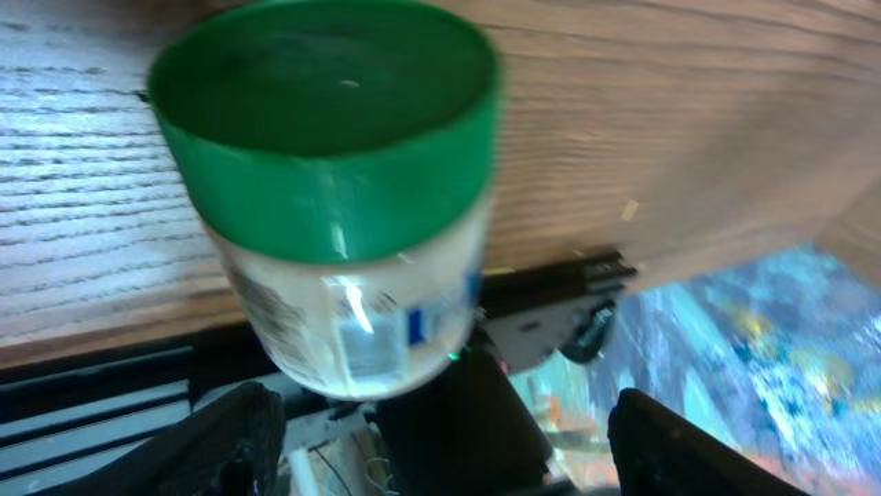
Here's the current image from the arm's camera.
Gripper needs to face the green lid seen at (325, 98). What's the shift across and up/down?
Before approaching the green lid seen at (325, 98), the arm must first move 0.019 m to the left and 0.062 m up.
